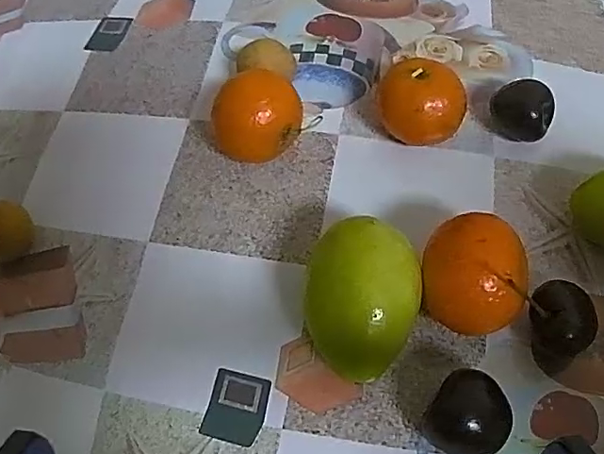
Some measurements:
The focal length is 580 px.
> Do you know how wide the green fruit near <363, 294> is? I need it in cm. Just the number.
3.7
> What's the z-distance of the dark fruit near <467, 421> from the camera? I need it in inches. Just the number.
6.7
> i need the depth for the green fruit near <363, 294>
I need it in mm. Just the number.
176
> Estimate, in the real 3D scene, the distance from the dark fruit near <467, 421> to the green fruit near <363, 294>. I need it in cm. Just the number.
5.2
